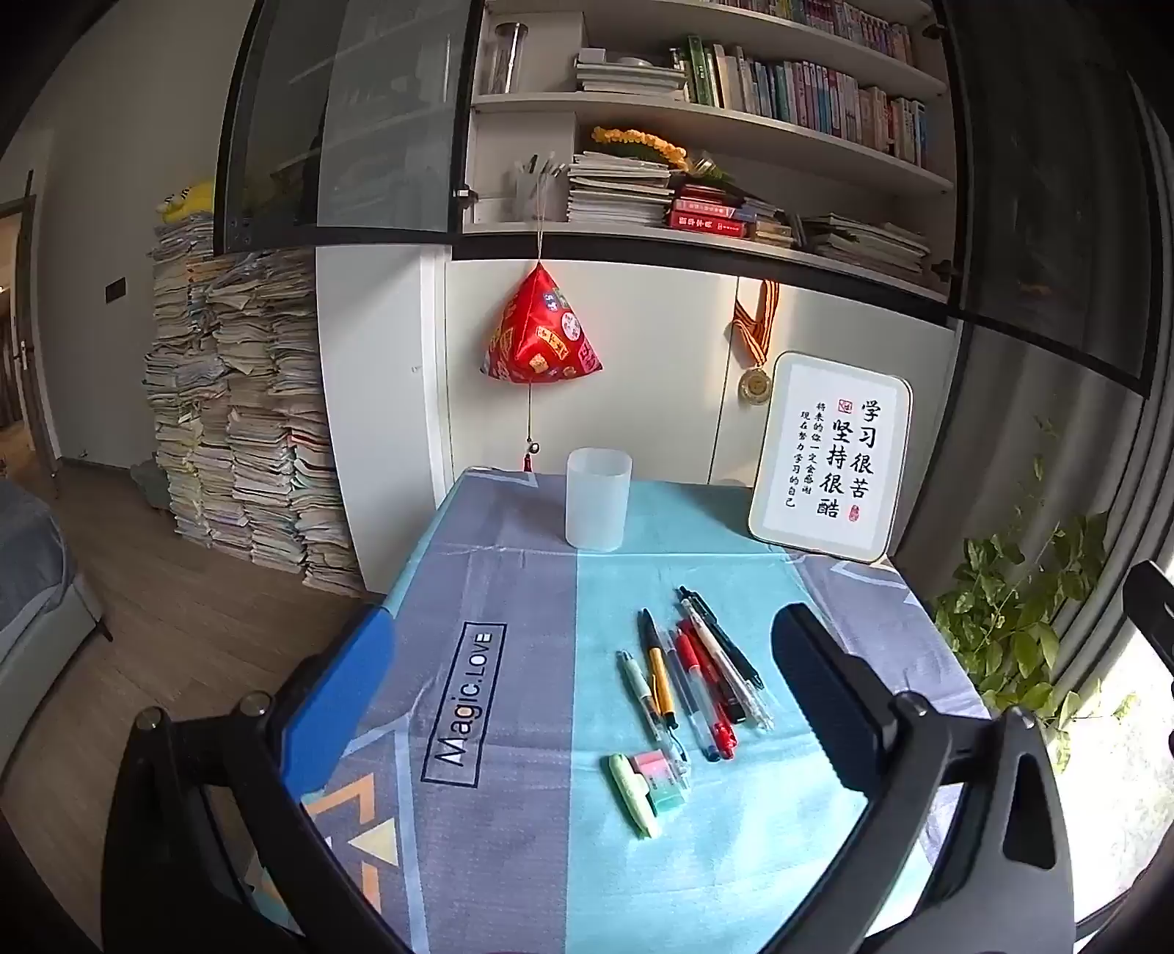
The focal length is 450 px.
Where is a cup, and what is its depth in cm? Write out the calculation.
Location: (599, 500)
Edge pixels: (590, 551), (601, 447)
Size in pixels = sqrt((601 - 590)**2 + (551 - 447)**2) = 105 px
True size ~ 11.7 cm
Distance = focal length * true size / size in pixels = 450 * 11.7 / 105 = 50.1 cm
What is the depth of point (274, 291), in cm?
75.4
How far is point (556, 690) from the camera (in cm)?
32.5
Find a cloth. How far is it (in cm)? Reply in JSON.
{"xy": [514, 845], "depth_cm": 20.6}
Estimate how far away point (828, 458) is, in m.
0.50
